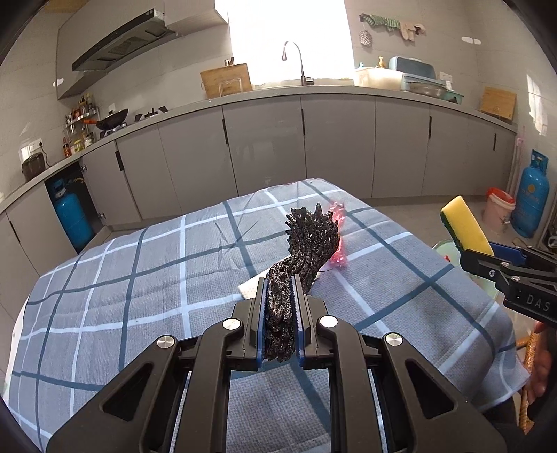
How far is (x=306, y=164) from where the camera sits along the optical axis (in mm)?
1196

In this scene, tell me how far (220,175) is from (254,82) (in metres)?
0.828

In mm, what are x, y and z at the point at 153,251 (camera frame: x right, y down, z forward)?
(-237, 45, 365)

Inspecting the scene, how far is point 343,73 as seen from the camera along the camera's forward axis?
51.27 inches

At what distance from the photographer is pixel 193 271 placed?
0.310 m

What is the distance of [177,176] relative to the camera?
1243mm

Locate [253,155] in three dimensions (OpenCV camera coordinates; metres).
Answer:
(-0.130, -0.414, 1.170)

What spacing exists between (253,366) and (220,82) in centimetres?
167.9

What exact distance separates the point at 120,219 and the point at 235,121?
1.228 metres

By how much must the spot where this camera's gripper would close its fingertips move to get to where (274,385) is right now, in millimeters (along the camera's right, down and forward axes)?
(-2, 115, 36)

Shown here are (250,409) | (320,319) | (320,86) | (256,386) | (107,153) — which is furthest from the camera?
(107,153)

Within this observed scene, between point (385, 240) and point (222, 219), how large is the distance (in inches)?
12.23

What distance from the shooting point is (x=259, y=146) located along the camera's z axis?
1140 mm

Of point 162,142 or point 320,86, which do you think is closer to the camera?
point 320,86

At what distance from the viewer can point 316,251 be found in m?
0.152

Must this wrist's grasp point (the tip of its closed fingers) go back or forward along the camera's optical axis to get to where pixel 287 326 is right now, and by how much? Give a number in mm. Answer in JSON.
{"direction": "back", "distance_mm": 29}

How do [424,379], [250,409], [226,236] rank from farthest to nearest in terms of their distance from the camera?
[226,236] → [250,409] → [424,379]

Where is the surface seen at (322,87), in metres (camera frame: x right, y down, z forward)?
(0.240, -0.738, 0.932)

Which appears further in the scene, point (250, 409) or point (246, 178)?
point (246, 178)

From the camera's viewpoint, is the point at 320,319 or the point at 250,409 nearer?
the point at 320,319

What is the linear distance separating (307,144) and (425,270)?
1.020 m

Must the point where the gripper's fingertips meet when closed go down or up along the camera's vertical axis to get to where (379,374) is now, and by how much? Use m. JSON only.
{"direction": "down", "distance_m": 0.017}

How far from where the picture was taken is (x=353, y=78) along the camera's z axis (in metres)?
1.119

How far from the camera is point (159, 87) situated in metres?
1.345

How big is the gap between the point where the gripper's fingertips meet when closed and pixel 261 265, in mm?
184

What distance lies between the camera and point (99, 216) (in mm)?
1412

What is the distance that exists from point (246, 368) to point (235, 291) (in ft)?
0.712
